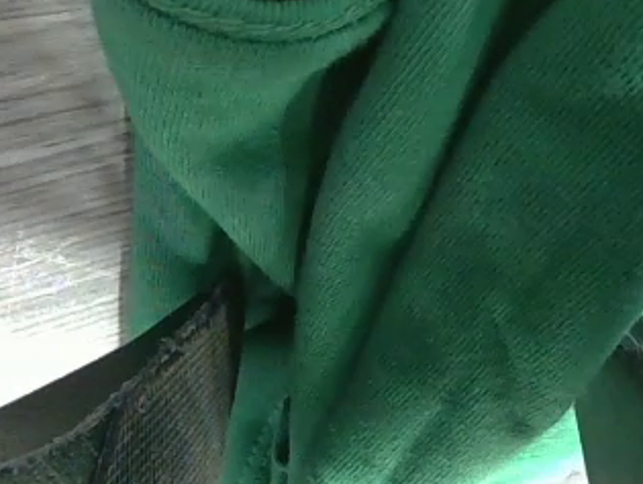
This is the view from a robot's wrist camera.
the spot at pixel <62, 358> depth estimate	150 mm
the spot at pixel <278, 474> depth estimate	143 mm
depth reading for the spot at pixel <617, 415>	108 mm
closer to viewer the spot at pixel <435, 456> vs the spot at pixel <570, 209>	the spot at pixel <570, 209>
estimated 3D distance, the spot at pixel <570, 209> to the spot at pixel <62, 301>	85 mm
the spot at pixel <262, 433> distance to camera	146 mm
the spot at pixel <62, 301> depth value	137 mm
